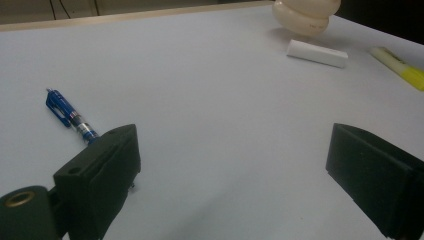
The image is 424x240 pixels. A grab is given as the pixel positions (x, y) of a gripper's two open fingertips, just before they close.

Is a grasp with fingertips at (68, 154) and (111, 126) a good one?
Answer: Yes

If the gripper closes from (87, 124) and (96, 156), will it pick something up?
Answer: No

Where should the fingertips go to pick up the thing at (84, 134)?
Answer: [[63, 152], [114, 127]]

